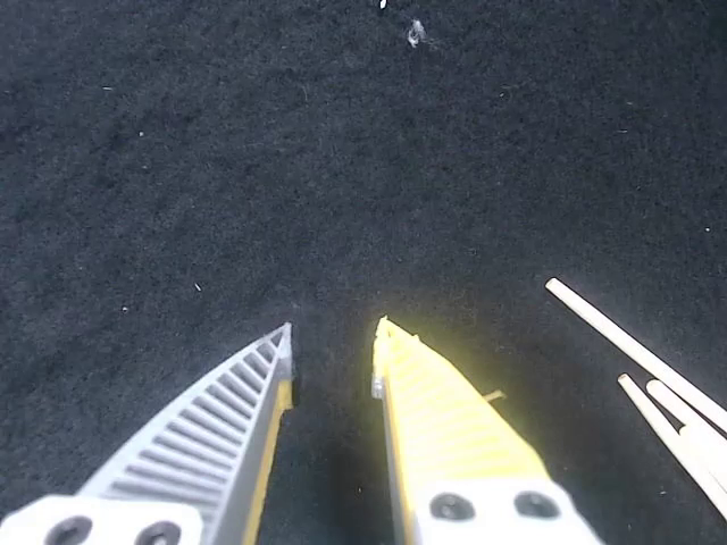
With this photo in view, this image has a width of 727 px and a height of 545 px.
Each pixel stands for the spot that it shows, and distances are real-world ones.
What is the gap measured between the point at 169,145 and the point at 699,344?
7.73 inches

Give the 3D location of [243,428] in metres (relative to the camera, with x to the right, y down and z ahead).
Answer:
(-0.019, 0.030, 0.094)

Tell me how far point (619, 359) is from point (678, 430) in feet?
0.10

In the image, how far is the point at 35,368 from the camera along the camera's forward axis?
0.498 ft

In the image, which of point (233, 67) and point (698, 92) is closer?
point (233, 67)

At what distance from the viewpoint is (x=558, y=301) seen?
180mm

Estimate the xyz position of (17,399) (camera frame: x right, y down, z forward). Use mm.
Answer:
(-96, 39, 149)

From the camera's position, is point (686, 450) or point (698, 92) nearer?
point (686, 450)

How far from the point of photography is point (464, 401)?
106mm

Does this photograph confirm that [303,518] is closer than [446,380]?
No

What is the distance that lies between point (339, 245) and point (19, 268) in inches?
3.84

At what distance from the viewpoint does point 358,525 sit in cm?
15.6

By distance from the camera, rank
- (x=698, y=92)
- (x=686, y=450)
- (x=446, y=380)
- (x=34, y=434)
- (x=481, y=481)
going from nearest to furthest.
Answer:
1. (x=481, y=481)
2. (x=446, y=380)
3. (x=34, y=434)
4. (x=686, y=450)
5. (x=698, y=92)

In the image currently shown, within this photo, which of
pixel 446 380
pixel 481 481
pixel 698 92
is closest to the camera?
pixel 481 481

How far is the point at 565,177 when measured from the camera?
19.0 cm

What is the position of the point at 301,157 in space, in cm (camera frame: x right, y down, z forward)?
(-1.7, -3.7, 17.7)

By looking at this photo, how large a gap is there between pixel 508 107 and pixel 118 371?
0.16m

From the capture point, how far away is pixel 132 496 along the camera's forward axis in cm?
7.7

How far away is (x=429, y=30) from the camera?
19.4 centimetres

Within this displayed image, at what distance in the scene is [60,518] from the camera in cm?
6.7

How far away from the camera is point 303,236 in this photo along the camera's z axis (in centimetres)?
17.1

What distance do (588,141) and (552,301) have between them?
0.06m

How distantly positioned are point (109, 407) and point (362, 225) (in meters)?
0.10
